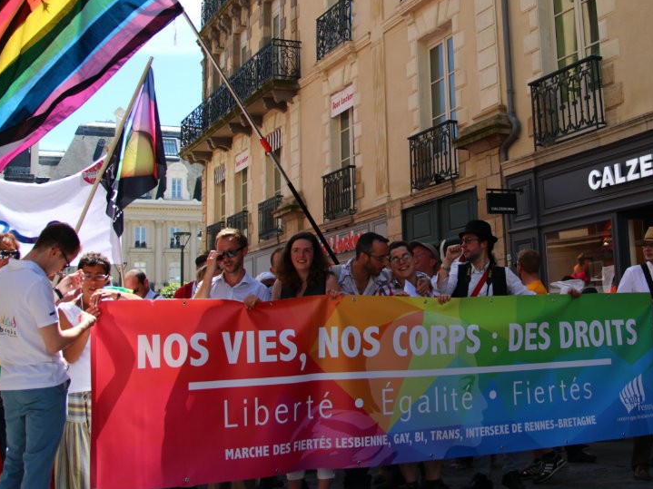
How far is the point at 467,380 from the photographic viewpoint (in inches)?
216

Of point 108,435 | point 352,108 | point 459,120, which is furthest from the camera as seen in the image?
point 352,108

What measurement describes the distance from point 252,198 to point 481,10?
11339 millimetres

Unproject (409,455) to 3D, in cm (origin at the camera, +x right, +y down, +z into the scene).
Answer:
(54, 136, 524)

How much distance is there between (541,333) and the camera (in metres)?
5.70

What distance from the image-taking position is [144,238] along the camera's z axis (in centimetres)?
7400

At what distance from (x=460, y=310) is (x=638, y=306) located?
5.09ft

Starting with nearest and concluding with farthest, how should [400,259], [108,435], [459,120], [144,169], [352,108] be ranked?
[108,435], [400,259], [144,169], [459,120], [352,108]

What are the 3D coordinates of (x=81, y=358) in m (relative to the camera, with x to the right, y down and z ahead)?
(-1.44, 0.68, 5.10)

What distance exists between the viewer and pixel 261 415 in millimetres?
5059

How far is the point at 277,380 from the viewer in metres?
5.14

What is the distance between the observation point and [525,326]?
5.67 meters

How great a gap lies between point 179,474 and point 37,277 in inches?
54.8

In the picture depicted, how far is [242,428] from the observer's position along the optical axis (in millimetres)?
5021

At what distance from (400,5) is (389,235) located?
4.43 m

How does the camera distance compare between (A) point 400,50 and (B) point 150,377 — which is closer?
(B) point 150,377

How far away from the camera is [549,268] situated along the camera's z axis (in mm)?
11766

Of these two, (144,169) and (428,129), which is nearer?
(144,169)

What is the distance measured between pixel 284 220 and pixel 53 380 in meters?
15.9

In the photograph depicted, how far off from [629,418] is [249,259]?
1817 cm

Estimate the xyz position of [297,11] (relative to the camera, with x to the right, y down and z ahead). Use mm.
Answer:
(-720, -5897, 20532)

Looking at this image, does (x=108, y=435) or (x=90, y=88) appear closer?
(x=108, y=435)

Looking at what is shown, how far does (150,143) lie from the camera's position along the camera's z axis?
8.79 m
